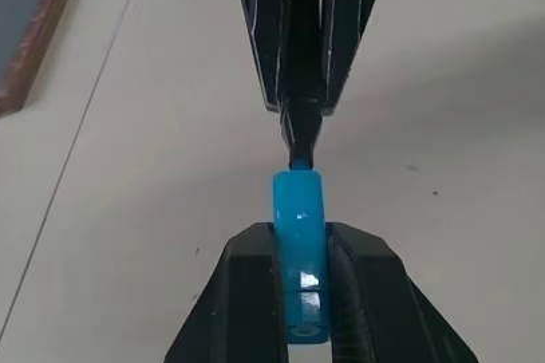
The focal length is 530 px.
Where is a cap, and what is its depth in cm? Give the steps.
Position in the image: (300, 239)
Opposite edges: (295, 168), (308, 343)
Apparent span = √((308 - 295)² + (343 - 168)²) = 175 px
Actual span ≈ 3.3 cm
Distance = focal length · actual span / apparent span = 530 · 3.3 / 175 = 10.0 cm
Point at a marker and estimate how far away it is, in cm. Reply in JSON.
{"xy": [300, 122], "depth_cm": 11.3}
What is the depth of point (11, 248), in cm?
29.5
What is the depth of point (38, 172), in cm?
33.9
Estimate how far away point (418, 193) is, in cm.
23.8
